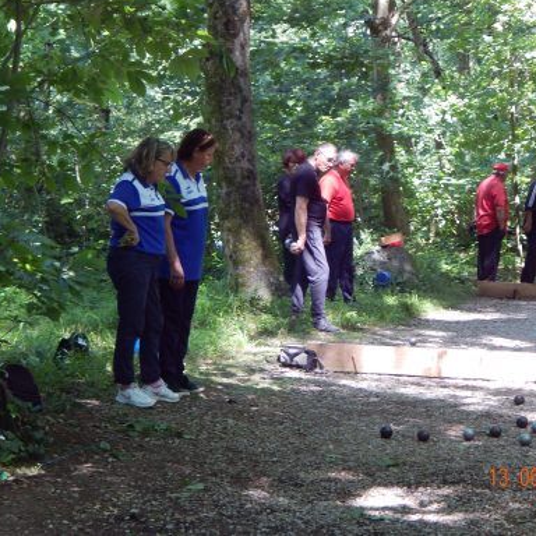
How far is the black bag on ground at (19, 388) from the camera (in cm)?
691.8
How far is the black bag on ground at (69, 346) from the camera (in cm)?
903.1
